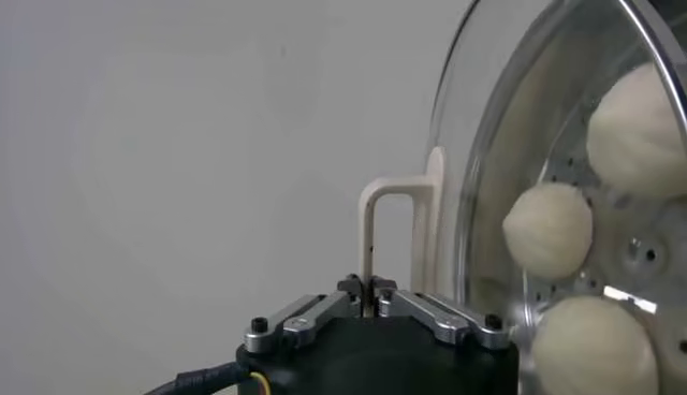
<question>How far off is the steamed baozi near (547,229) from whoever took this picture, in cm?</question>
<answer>approx. 28.0 centimetres</answer>
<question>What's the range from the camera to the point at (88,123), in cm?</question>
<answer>approx. 55.5 centimetres</answer>
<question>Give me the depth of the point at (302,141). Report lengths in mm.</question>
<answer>approx. 556 millimetres</answer>
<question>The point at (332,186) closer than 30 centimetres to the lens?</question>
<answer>nope</answer>
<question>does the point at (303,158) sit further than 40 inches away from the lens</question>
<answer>nope</answer>
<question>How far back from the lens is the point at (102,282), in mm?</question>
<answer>approx. 605 millimetres</answer>
